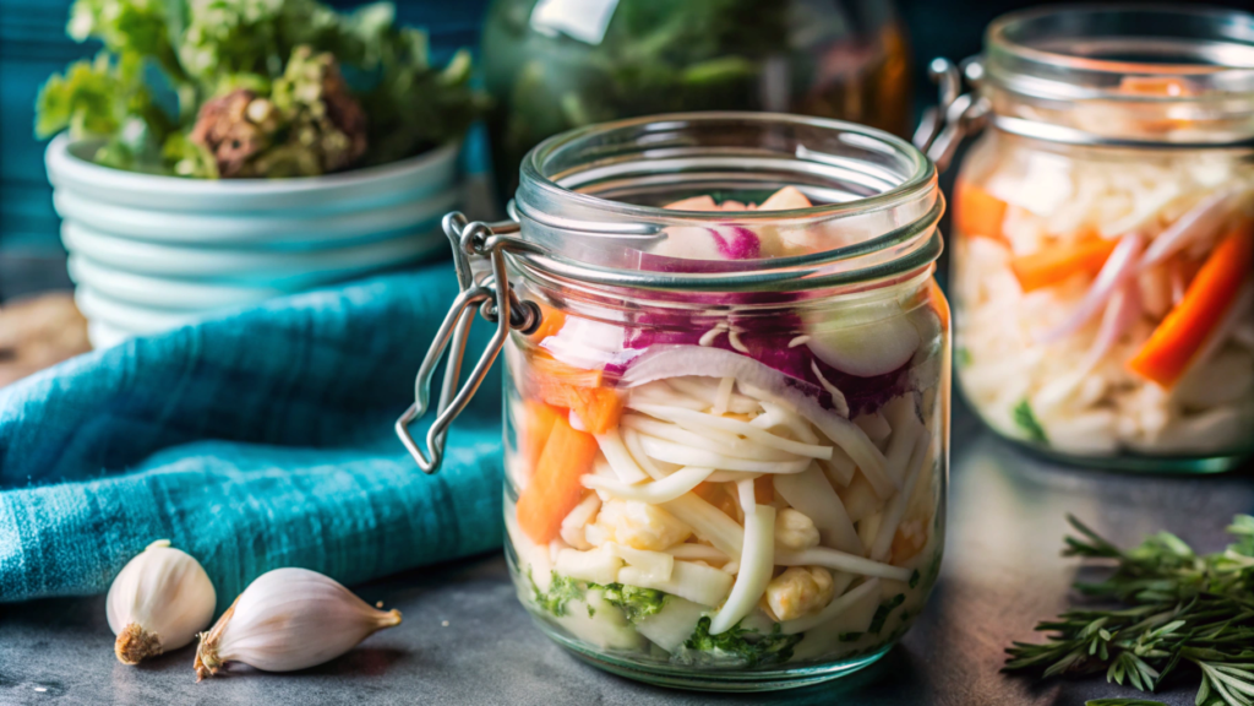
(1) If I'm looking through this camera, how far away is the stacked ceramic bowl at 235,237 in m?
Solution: 0.494 m
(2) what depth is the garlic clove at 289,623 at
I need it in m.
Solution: 0.387 m
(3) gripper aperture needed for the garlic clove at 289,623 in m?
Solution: 0.022 m
